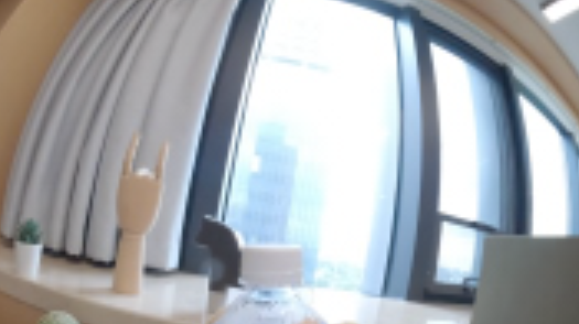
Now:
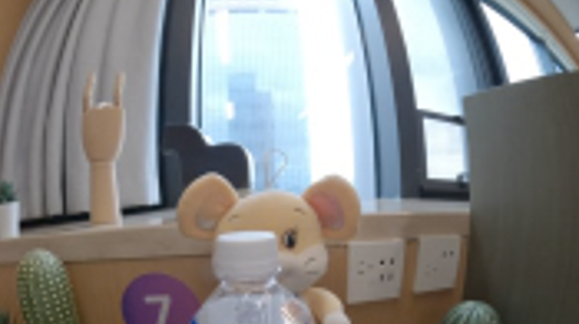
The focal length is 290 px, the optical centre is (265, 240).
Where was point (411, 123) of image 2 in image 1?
[430, 225]
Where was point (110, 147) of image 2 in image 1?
[144, 220]
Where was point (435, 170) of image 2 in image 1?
[443, 273]
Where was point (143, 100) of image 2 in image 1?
[180, 163]
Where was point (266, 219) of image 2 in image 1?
out of view
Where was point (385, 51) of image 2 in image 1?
[420, 147]
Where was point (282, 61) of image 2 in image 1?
[320, 142]
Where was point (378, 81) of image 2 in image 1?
[408, 176]
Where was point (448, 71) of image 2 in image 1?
[476, 169]
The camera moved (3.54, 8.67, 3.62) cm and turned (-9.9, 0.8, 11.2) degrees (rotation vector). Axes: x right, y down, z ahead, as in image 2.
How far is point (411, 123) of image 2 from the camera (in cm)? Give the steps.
Match in image 1: (430, 225)
Lens distortion: too large to triangulate
Estimated depth: about 88.4 cm
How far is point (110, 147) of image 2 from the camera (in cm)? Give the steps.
Match in image 1: (144, 220)
Lens distortion: too large to triangulate
Estimated depth: about 42.4 cm
